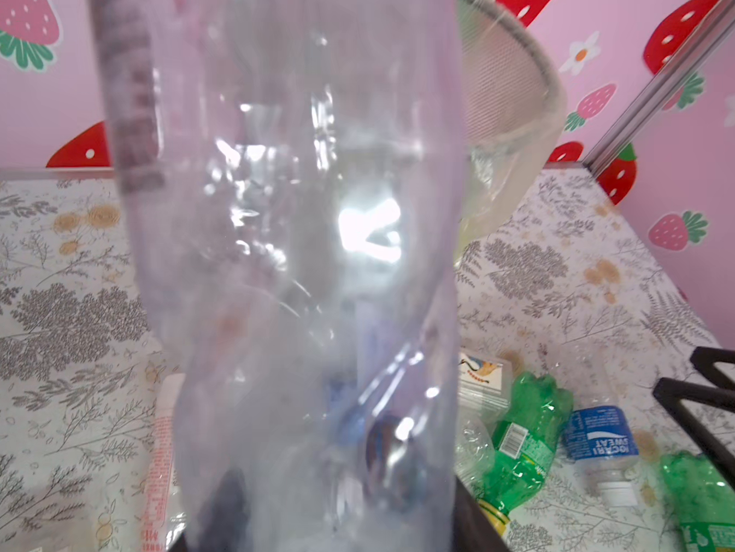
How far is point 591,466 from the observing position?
0.417 m

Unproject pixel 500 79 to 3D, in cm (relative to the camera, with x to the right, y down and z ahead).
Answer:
(12.3, -17.2, 35.6)

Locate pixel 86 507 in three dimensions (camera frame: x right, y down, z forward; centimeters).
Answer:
(-25.0, 19.2, 30.7)

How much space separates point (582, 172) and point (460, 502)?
84.9 cm

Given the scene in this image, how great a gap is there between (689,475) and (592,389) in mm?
118

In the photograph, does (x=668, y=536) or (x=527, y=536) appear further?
(x=668, y=536)

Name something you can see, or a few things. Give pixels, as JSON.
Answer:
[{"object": "clear crumpled plastic bottle", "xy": [297, 219]}]

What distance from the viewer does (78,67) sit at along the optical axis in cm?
41.5

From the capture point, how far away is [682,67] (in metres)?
0.668

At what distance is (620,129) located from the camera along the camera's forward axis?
2.516ft

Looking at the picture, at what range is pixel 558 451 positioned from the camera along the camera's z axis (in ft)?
1.479

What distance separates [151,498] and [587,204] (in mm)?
792

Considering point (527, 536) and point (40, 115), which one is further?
point (40, 115)

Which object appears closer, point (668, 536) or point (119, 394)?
point (119, 394)

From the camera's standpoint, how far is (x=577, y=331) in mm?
554

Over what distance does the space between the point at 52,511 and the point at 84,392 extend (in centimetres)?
9.7

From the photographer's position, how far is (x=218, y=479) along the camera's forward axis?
70mm

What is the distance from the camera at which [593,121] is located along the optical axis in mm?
748
